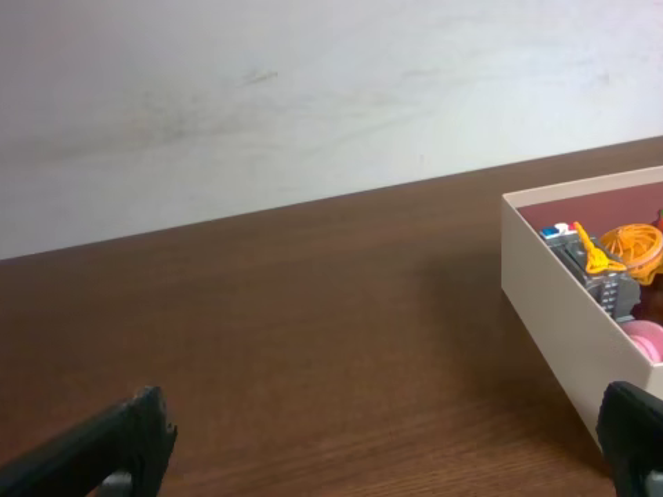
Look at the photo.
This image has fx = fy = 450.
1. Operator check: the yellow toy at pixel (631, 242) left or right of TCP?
right
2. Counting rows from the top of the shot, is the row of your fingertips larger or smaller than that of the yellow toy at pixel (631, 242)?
larger
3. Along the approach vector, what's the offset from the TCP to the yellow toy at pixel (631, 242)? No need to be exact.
23cm
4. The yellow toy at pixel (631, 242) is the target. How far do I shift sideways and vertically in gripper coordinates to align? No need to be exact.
18cm to the right and 7cm down
